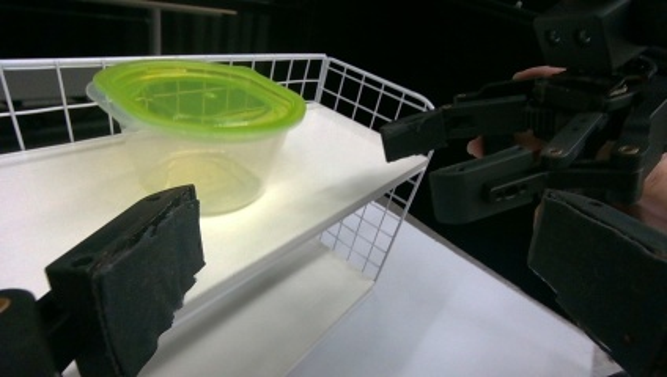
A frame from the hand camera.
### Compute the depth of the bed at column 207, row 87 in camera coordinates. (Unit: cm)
Not in view

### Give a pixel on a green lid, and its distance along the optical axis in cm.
column 197, row 95, 21.9 cm

